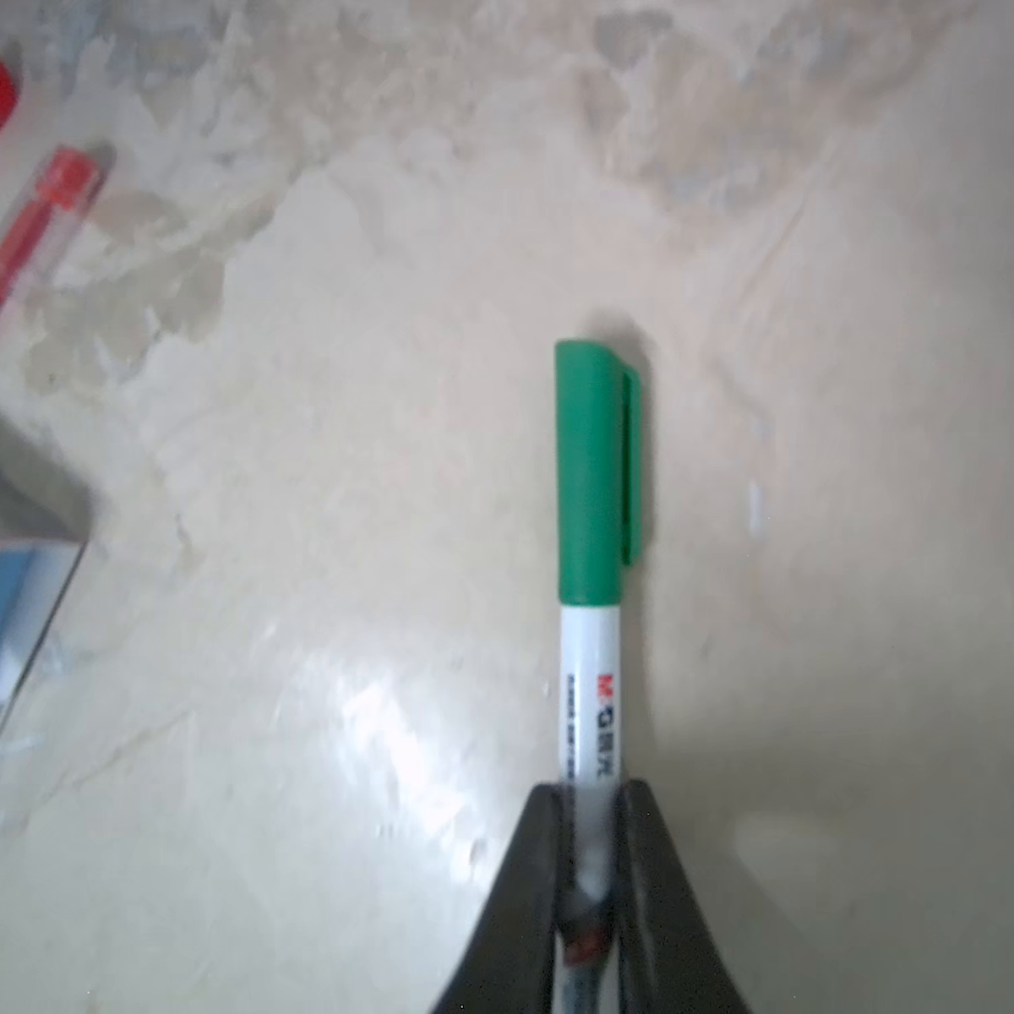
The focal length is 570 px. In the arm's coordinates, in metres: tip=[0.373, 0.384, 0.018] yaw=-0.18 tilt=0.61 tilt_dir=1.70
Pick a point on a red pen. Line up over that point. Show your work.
Red pen: at (22, 255)
Spot straight below the gripper: (584, 825)
Gap right in the image ≈ -0.142 m
Gap up in the image ≈ 0.111 m
Image right, in the arm's axes = (cos(yaw), sin(yaw)) = (cos(-0.18), sin(-0.18)) = (0.984, -0.179)
Image up, in the arm's axes = (-sin(yaw), cos(yaw)) = (0.179, 0.984)
Move = gap right × image right + gap up × image up = -0.142 × (0.984, -0.179) + 0.111 × (0.179, 0.984) = (-0.120, 0.135) m
Goal = tip + move = (0.373, 0.384) + (-0.120, 0.135) = (0.253, 0.519) m
Length of the move = √((-0.120)² + 0.135²) = 0.181 m
Lined up already (within 0.02 m)? 0.181 ≥ 0.02, so no
